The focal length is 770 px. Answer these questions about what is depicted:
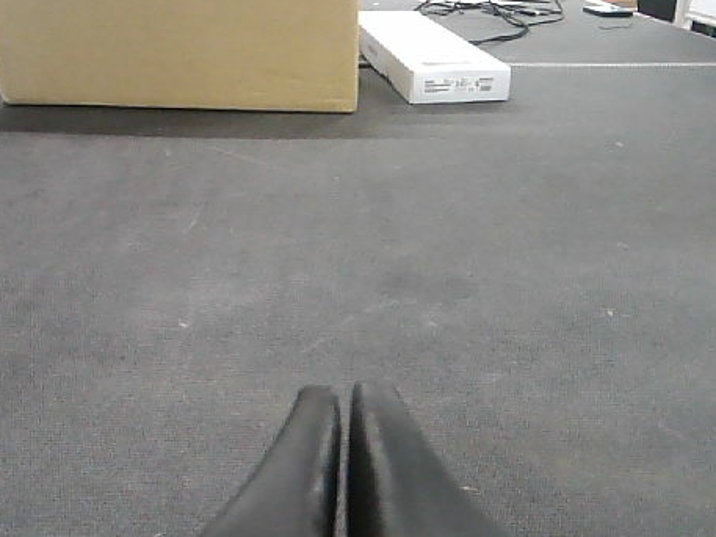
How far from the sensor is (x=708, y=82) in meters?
1.198

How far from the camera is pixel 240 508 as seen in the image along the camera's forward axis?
0.275 feet

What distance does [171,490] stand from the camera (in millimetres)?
359

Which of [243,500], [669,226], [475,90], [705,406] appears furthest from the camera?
[475,90]

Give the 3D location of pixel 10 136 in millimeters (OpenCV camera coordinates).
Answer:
(-391, -148, 869)

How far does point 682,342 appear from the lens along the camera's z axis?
0.487 meters

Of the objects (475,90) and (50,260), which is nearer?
(50,260)

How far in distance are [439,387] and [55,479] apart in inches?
7.96

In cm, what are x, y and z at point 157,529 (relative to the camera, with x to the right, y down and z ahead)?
(-8.6, 11.2, 33.7)

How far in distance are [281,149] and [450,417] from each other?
0.501 meters

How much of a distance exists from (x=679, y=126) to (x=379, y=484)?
3.204ft

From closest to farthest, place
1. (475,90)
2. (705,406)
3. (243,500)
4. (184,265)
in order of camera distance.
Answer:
(243,500) → (705,406) → (184,265) → (475,90)

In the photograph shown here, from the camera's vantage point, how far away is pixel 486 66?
3.477 ft

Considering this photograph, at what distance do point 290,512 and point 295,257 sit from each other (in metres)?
0.515

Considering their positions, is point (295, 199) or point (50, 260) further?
point (295, 199)

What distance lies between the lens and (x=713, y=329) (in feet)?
1.647

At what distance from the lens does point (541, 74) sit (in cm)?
123.4

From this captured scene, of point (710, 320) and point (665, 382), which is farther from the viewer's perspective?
point (710, 320)

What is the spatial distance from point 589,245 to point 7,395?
17.13 inches

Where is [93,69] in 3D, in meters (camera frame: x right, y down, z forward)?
(-0.331, -0.249, 0.963)

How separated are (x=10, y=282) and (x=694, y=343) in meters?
0.457

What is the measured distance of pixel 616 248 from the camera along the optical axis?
2.027ft

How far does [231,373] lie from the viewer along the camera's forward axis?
1.466ft
